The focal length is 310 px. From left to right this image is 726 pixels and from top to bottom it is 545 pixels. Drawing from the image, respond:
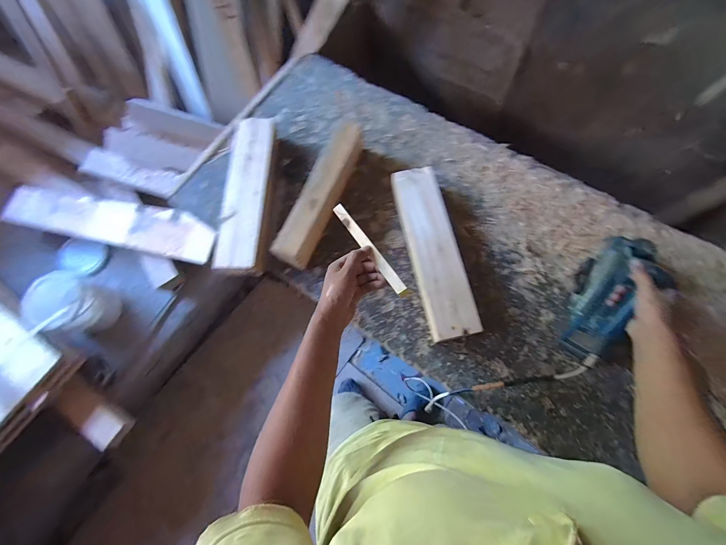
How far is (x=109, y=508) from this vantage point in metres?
1.267

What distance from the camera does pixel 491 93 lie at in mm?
1095

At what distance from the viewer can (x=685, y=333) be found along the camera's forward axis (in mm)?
646

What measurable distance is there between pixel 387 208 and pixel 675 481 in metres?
0.644

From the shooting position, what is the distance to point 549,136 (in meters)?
1.081

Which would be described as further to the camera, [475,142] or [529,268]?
[475,142]

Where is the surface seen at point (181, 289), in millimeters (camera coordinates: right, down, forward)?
(-755, 72, 1276)

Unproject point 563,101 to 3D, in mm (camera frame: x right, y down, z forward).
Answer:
(630, -538, 968)

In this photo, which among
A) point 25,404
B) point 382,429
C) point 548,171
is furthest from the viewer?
point 25,404

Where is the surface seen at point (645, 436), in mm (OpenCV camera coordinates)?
(374, 218, 407)

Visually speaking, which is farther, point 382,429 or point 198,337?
point 198,337

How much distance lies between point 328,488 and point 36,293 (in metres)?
1.231

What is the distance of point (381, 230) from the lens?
0.742m

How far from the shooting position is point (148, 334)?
124.5cm

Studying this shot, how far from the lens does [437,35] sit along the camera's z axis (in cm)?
109.8

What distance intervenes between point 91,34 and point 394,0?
1252mm

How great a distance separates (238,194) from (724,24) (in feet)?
3.517

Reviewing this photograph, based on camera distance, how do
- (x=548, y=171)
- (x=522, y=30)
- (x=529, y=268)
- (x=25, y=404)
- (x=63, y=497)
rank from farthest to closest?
1. (x=63, y=497)
2. (x=25, y=404)
3. (x=522, y=30)
4. (x=548, y=171)
5. (x=529, y=268)

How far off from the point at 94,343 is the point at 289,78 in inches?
45.80

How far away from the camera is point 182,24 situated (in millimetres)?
1118

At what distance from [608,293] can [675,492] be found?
0.328 metres

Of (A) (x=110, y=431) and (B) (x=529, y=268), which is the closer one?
(B) (x=529, y=268)

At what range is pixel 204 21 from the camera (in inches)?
41.97
